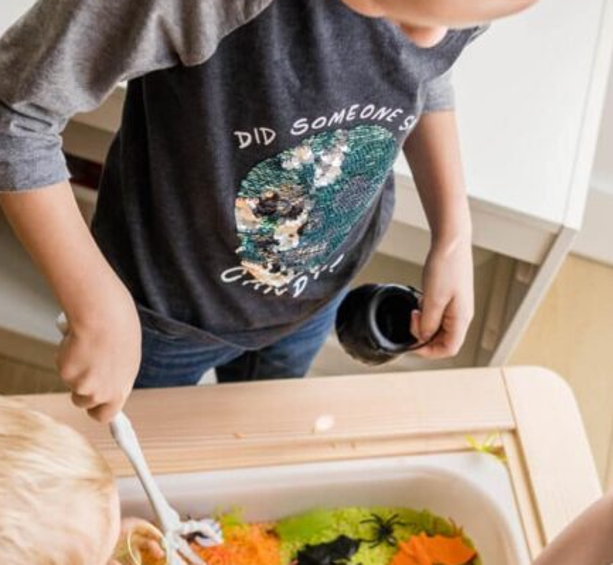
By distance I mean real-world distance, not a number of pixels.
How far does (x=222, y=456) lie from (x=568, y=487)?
11.6 inches

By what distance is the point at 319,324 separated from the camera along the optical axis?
1.21 m

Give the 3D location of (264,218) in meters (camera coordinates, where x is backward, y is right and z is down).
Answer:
(-0.96, -0.03, -0.05)

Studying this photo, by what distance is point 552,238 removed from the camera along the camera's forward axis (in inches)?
49.3

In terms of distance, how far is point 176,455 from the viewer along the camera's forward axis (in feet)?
3.34

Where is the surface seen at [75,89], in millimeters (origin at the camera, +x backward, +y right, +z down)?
(-796, -142, -118)

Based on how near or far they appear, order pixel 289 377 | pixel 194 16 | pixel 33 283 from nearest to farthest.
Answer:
1. pixel 194 16
2. pixel 289 377
3. pixel 33 283

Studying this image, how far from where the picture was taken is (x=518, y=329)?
55.4 inches

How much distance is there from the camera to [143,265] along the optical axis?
1.01 metres

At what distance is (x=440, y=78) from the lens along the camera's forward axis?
99cm

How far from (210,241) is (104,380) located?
152mm

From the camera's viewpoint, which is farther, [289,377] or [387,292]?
[289,377]

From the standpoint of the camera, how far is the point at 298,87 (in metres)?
0.85

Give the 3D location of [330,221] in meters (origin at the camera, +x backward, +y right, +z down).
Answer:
(-1.00, 0.02, -0.05)

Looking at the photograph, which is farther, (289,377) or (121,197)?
(289,377)

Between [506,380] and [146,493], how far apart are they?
1.09ft

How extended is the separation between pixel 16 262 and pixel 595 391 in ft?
2.78

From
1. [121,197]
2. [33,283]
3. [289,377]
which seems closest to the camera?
[121,197]

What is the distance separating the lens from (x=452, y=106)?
40.7 inches

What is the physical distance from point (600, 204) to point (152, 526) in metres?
1.08

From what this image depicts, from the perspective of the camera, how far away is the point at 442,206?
106 centimetres

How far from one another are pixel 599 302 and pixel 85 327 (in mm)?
1193
